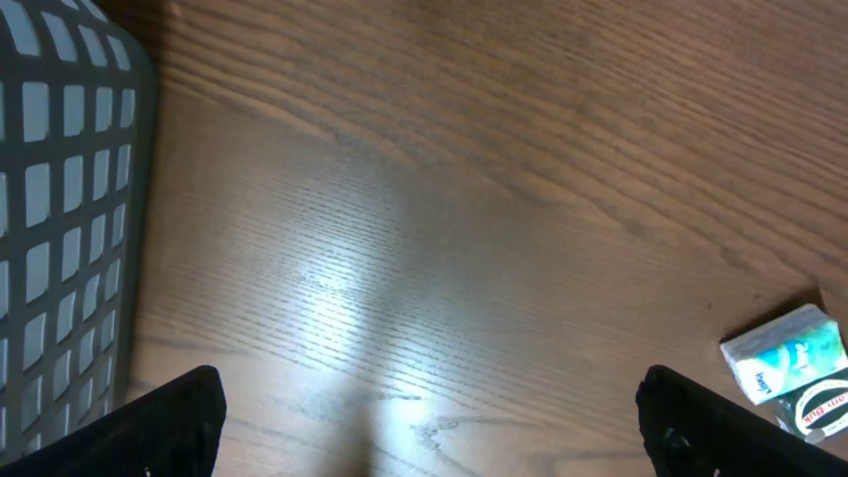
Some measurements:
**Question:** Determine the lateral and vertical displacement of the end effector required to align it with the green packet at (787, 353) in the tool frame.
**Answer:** right 27.6 centimetres / down 14.8 centimetres

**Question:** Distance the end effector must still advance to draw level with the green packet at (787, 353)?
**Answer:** about 18.3 centimetres

